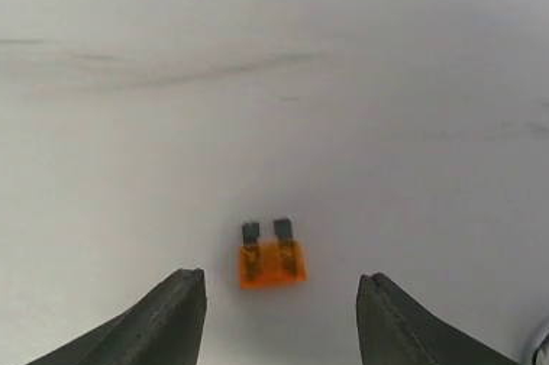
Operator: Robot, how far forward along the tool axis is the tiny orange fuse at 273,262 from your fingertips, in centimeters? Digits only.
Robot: 1.2
